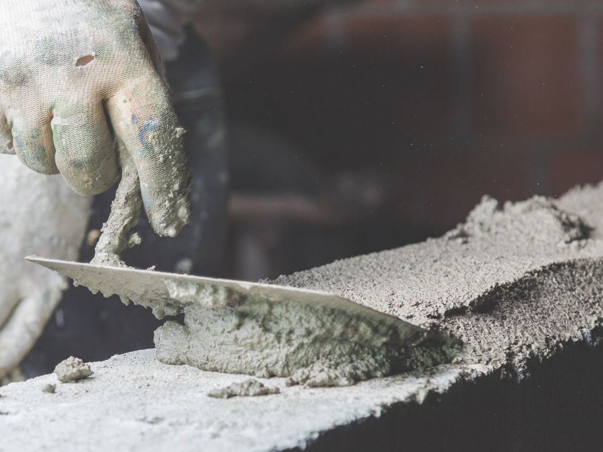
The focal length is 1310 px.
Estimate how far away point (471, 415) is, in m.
0.55
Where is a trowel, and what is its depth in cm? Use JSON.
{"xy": [199, 287], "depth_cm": 55.0}
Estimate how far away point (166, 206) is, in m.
0.61
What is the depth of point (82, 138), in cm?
60.3
